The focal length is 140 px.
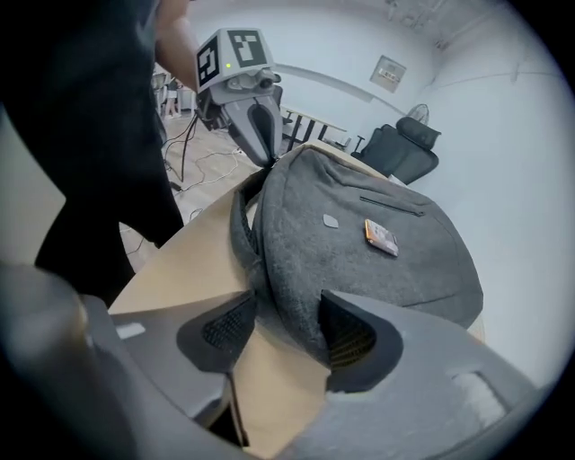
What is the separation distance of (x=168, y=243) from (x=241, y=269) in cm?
8.8

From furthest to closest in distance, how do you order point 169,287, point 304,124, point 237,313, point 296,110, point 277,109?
point 304,124, point 296,110, point 277,109, point 169,287, point 237,313

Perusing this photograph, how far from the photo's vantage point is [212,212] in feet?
0.541

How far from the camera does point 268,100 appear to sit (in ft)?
0.547

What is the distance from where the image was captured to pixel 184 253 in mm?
120

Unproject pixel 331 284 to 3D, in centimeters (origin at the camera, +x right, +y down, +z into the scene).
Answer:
(4.0, 5.4, 11.3)

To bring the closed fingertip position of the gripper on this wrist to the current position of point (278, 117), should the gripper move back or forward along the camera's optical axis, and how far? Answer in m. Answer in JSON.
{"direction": "forward", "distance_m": 0.080}

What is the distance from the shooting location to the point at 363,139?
1.890 m

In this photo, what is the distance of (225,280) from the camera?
11.8 centimetres

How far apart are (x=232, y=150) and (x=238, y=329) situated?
2019 mm

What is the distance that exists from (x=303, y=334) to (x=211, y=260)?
0.353ft

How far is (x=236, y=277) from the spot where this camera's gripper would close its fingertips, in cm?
4.6

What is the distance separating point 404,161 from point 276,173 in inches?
38.72

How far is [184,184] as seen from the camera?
1.099m

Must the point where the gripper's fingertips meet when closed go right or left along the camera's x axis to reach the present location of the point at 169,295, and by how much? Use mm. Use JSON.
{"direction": "left", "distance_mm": 99}

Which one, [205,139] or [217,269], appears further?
[205,139]

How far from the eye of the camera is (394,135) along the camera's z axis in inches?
28.27

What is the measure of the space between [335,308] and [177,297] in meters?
0.129

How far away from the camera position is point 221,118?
0.525 feet

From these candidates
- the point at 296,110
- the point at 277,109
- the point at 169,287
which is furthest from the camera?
the point at 296,110

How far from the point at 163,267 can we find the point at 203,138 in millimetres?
2373

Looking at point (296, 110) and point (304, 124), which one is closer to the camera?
point (296, 110)

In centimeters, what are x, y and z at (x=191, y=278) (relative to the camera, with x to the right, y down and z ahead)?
(-9.0, 5.1, 10.8)

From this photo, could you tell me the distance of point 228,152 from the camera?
158.0cm

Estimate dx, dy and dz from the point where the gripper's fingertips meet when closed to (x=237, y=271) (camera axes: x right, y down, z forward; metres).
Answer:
(-0.042, -0.006, 0.021)

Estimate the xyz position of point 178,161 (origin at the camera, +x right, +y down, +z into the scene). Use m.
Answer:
(-1.274, -0.750, 1.251)

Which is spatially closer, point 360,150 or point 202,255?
point 202,255
